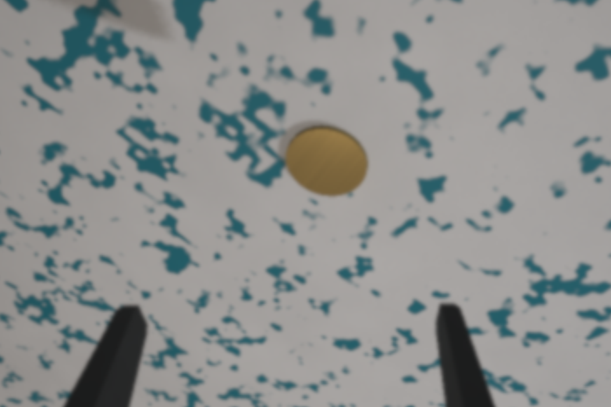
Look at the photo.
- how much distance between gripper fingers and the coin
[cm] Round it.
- 6cm
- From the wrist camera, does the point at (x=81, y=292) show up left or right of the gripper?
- Left
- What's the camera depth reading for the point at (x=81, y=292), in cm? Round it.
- 22cm
